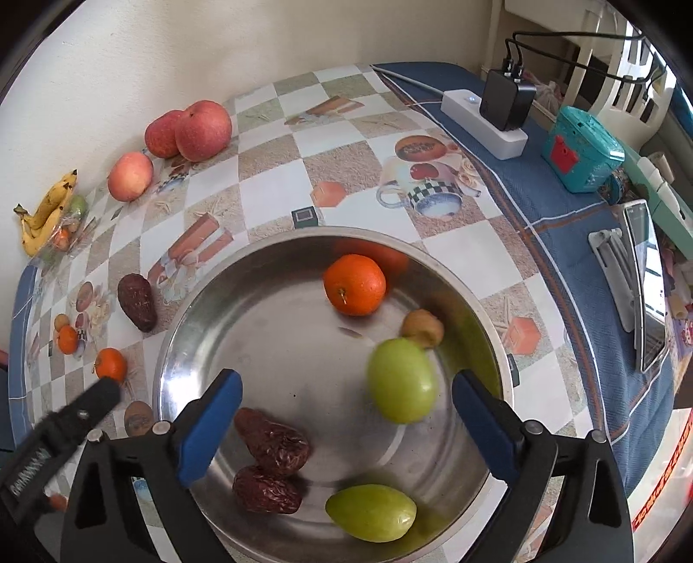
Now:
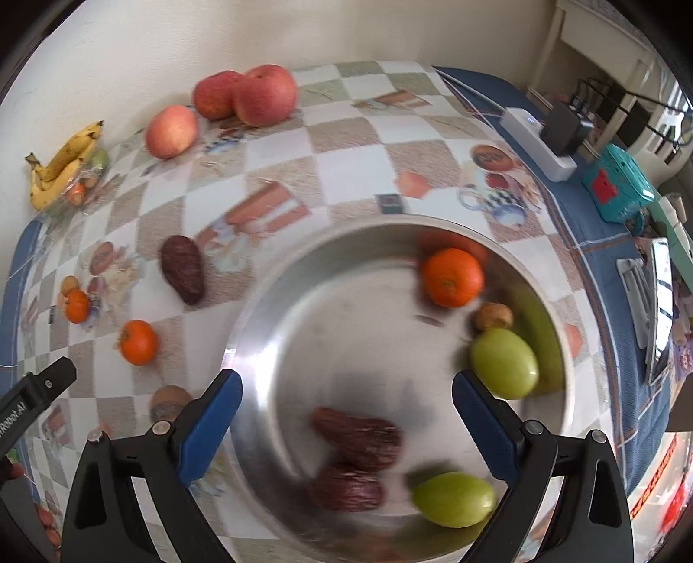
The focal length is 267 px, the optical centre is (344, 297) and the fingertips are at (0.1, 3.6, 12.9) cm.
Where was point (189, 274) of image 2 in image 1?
[141, 306]
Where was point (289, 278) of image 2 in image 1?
[207, 303]
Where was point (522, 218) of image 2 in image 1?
[456, 206]
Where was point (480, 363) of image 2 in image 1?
[378, 374]
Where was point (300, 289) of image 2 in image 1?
[220, 311]
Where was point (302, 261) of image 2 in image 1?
[214, 287]
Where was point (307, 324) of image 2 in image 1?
[228, 342]
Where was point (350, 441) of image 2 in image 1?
[259, 447]
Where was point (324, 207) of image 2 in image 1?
[245, 232]
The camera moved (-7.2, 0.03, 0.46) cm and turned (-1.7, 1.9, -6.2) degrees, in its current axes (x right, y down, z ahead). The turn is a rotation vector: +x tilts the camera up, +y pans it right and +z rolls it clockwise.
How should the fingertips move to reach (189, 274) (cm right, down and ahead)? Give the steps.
Same point in image 1: (141, 306)
Lens distortion: too large to triangulate
Estimated depth: about 17.7 cm
Right of the camera: about -11.8 cm
Down from the camera: about -1.8 cm
Offset = (right, down, depth) - fingertips = (-11.8, -1.8, 17.7) - (0.1, 3.6, 12.9) = (-11.9, -5.4, 4.8) cm
If I closed now, would that point be between the fingertips? no
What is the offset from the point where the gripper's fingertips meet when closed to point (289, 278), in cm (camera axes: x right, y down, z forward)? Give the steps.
Same point in image 1: (207, 303)
Lens distortion: too large to triangulate
Estimated depth: about 16.8 cm
Right of the camera = (x - centre x) * depth / focal length = (289 - 344) * 16.8 / 267 = -3.5 cm
Down from the camera = (y - centre y) * depth / focal length = (278 - 297) * 16.8 / 267 = -1.2 cm
Offset = (right, down, depth) - fingertips = (-3.5, -1.2, 16.8) - (0.1, 3.6, 12.9) = (-3.6, -4.8, 3.9) cm
If I closed now, would that point be between the fingertips? no
